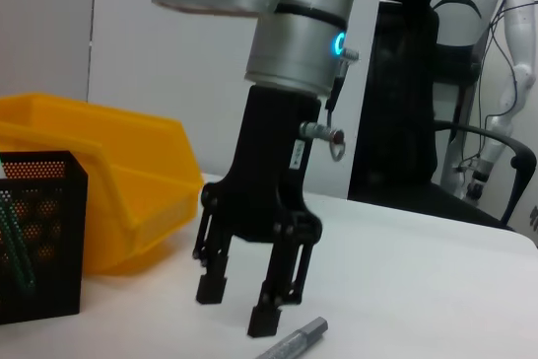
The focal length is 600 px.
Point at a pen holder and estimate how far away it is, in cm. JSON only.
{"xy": [29, 236], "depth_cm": 42.7}
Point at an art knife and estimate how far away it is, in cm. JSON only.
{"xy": [293, 341], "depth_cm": 43.0}
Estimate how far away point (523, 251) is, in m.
0.701
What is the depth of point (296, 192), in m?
0.404
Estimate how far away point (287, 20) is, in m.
0.388
